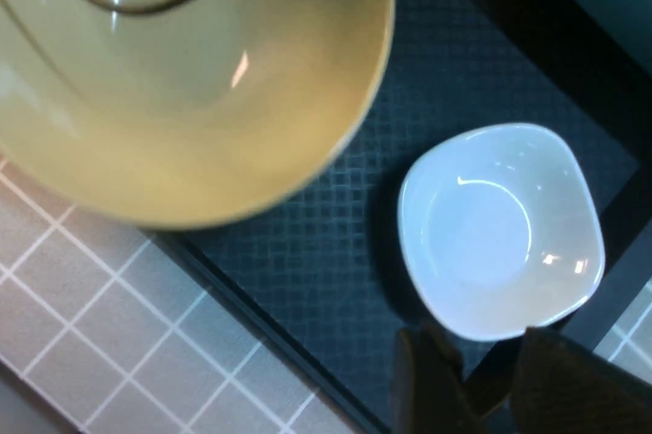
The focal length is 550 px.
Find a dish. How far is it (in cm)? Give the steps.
Position in the image: (500, 233)
Edge pixels: (405, 266), (591, 197)
Apparent size = √((591 - 405)² + (266 - 197)²) = 198 px
Physical size ≈ 12.8 cm
Distance from the camera = focal length · physical size / apparent size = 550 · 12.8 / 198 = 35.6 cm
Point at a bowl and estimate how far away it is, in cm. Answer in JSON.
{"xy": [163, 104], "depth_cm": 34.0}
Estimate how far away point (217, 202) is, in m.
0.286
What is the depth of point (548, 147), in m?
0.353
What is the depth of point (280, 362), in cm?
35.5
